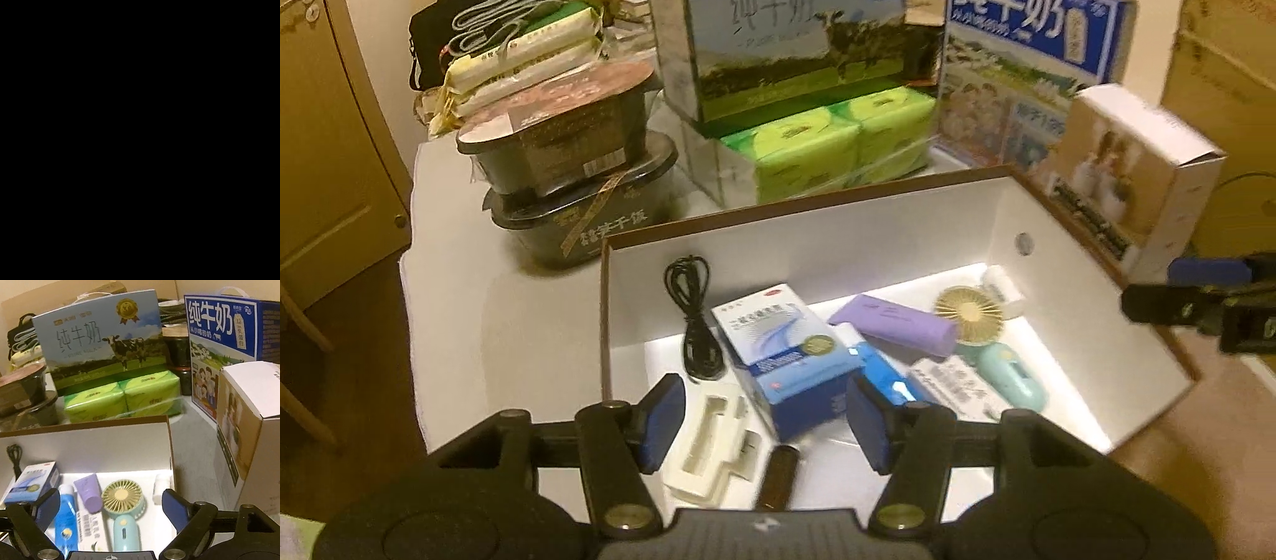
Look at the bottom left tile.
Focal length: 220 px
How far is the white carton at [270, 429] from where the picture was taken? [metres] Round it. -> 0.16 metres
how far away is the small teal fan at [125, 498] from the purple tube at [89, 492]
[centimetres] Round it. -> 5 centimetres
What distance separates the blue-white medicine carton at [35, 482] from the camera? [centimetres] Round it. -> 34 centimetres
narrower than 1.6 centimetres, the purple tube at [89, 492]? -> no
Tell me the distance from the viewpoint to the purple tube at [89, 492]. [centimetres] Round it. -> 32 centimetres
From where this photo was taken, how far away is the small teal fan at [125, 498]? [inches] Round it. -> 12 inches
